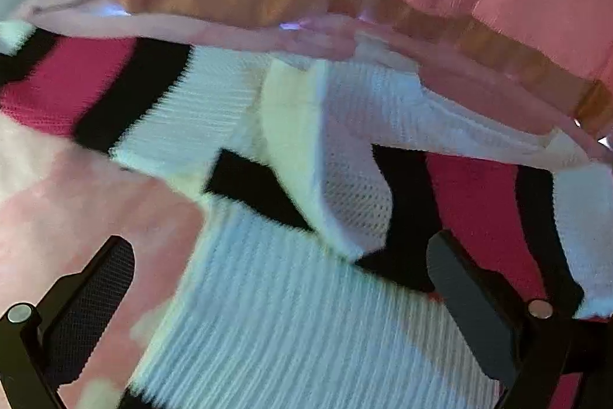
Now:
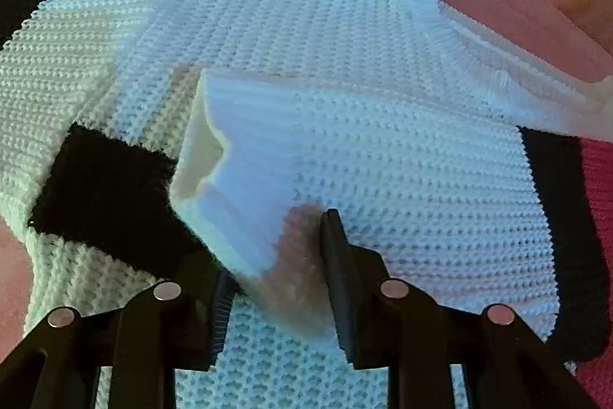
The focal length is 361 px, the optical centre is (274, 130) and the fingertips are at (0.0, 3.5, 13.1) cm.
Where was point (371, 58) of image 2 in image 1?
[378, 123]
